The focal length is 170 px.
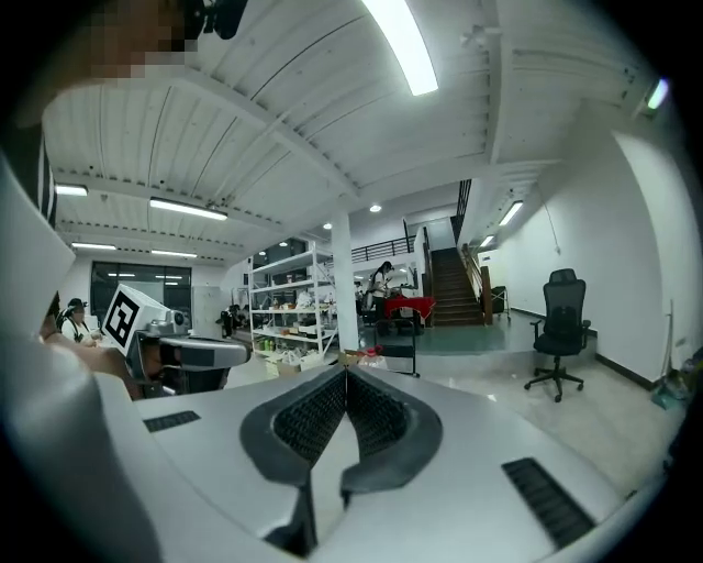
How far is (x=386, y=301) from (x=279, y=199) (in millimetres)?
2704

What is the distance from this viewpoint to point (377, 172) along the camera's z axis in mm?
2058

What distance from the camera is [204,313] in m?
4.287

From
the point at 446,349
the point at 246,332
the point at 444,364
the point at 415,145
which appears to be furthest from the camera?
the point at 246,332

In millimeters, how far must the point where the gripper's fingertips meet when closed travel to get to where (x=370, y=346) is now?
2767

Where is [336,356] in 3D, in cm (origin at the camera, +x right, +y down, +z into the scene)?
(-19.1, 114.6, 252.9)

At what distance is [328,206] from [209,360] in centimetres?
298.4

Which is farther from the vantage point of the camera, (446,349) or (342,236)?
(342,236)

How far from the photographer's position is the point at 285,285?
2544mm

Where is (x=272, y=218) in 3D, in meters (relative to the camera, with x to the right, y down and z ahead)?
(-1.532, -1.356, 3.063)

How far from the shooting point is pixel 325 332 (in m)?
2.534

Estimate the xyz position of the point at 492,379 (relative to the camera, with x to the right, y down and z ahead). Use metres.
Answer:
(1.674, 1.101, 1.409)

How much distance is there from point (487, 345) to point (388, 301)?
183.2 centimetres

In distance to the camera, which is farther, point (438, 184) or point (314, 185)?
point (314, 185)

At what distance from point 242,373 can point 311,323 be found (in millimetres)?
1545

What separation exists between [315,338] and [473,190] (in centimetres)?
381.2

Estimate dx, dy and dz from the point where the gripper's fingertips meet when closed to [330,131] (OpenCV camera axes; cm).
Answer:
(-18.4, -164.2, 124.1)

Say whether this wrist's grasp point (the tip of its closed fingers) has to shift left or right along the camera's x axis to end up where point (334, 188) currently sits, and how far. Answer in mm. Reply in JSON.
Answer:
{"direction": "left", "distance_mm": 215}

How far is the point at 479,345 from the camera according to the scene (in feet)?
6.272

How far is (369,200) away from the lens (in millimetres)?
2407

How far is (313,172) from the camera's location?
1.973 metres

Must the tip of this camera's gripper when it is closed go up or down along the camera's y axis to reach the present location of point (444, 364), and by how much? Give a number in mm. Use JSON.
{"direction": "down", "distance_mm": 971}

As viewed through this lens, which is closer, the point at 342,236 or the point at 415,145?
the point at 415,145

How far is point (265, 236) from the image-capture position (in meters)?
3.748

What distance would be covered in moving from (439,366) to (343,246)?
2.220 metres

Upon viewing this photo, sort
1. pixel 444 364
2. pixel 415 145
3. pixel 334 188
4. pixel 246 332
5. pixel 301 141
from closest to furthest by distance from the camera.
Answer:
pixel 301 141 → pixel 415 145 → pixel 444 364 → pixel 334 188 → pixel 246 332

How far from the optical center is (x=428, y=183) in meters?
1.950
